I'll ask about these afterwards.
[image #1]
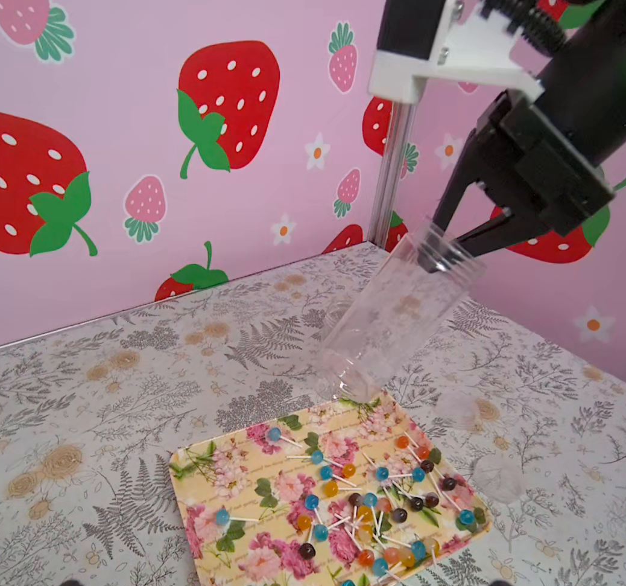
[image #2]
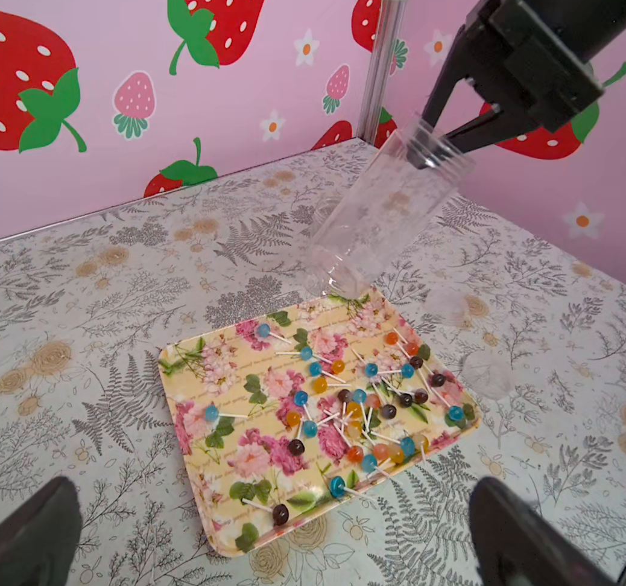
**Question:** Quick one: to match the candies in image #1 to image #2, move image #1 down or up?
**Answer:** Up.

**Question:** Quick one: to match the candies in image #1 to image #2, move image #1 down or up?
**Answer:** Up.

